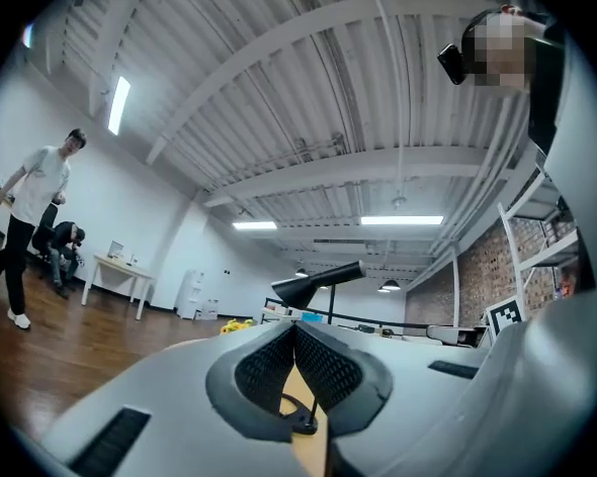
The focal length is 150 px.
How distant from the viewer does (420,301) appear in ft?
12.385

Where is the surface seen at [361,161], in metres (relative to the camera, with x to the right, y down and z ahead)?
(0.757, -0.933, 1.668)

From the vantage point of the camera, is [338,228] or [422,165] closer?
[422,165]

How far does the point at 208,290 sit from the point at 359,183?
417.0 cm

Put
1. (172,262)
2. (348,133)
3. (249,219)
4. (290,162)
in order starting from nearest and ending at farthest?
(348,133)
(290,162)
(172,262)
(249,219)

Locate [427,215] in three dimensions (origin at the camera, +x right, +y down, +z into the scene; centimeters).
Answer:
(167.7, -30.7, 165.6)

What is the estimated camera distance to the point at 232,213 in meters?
4.191

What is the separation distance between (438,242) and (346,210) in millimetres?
1958

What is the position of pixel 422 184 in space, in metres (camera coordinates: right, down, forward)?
(1.825, -0.811, 1.854)

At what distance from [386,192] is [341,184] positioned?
0.736 metres

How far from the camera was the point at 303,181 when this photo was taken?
2025 mm

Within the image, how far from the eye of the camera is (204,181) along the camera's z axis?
9.716 ft

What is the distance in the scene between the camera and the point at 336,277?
39.4cm

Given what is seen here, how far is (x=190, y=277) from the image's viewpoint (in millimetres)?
2939

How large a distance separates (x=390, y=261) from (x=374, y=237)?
5.691 feet

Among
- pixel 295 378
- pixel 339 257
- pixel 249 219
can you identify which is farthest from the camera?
pixel 339 257

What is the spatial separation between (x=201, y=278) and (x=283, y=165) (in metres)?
2.918

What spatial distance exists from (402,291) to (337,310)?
7.670 feet

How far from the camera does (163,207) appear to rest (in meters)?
2.577

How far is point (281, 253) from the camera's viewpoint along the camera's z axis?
567.5 cm

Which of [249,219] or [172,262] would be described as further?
[249,219]

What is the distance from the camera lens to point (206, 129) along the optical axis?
69.66 inches

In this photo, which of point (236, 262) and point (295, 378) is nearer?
point (295, 378)
